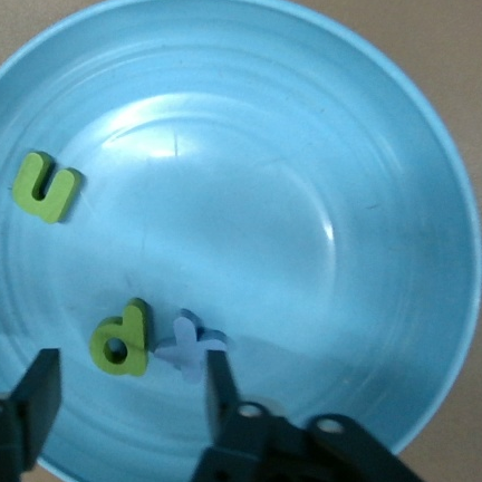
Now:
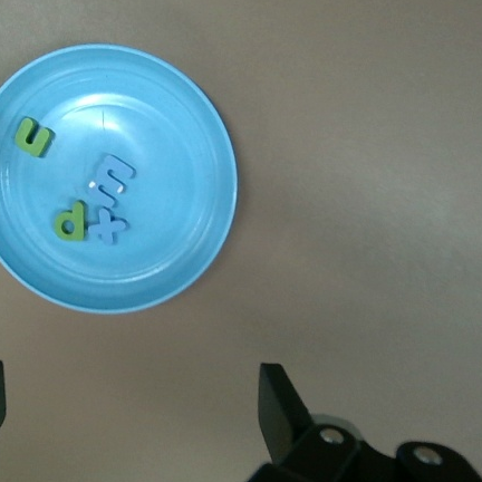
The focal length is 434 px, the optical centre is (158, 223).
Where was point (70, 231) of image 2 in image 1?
[121, 357]
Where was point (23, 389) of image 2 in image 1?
out of view
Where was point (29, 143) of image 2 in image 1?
[39, 198]
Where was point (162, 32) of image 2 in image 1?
out of view
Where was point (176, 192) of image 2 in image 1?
[325, 280]
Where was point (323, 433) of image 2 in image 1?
on the gripper
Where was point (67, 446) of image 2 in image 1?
out of view
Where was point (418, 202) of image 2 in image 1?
out of view
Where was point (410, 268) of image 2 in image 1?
out of view
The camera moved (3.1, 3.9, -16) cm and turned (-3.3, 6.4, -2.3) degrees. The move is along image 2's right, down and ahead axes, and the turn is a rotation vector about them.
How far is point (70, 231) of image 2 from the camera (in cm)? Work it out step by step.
In image 1: (121, 357)
Lens distortion: small
Corrected for the turn = (121, 357) rotated by (3.3, -6.4, 2.3) degrees = (68, 329)
Disparity in y = 329 − 231 = 98 px
Pixels from centre = 329 − 223 = 106 px
Depth = (focal length × move down − pixels from centre × move ahead) ÷ disparity = (434 × 3.9 − 106 × (-16)) ÷ 98 = (1692.6 − (-1696)) ÷ 98 = 3388.6 ÷ 98 = 34.6 cm
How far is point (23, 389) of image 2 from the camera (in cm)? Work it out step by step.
In image 1: out of view, so can't triangulate
Estimated depth ≈ 39.4 cm
